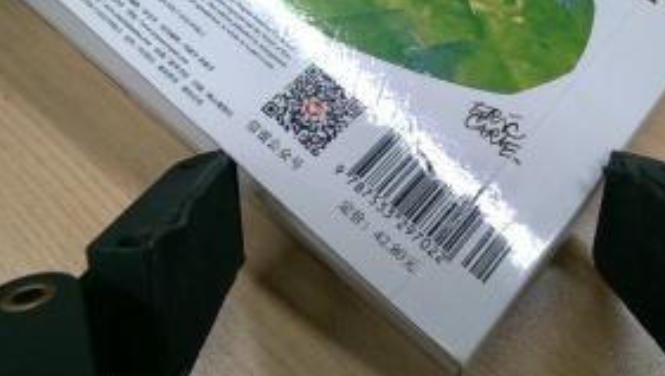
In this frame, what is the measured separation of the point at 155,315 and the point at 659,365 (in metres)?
0.088

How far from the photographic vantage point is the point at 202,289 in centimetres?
7.7

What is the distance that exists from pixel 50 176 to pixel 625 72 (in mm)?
133

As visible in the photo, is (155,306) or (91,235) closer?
(155,306)

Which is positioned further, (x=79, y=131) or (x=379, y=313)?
(x=79, y=131)

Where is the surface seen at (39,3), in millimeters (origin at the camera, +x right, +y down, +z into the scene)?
(-82, -52, 149)

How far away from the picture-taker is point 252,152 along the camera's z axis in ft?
0.326

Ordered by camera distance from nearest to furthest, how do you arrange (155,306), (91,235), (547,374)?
(155,306) < (547,374) < (91,235)

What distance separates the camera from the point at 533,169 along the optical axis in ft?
0.314

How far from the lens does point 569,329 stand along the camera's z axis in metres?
0.097

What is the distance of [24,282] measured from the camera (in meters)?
0.065

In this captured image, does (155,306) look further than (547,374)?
No

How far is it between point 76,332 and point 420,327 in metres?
0.053

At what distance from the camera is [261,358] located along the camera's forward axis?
0.103 m

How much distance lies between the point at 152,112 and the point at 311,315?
65mm

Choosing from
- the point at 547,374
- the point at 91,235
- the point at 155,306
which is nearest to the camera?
the point at 155,306

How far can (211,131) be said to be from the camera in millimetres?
101

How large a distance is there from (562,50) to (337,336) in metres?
0.075

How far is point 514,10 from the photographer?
0.352 feet

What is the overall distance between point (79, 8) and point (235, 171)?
55 mm

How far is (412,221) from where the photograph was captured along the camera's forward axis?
0.094m

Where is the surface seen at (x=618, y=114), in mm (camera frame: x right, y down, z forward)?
(58, -15, 99)

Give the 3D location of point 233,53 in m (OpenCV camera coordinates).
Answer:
(-0.020, -0.028, 0.106)
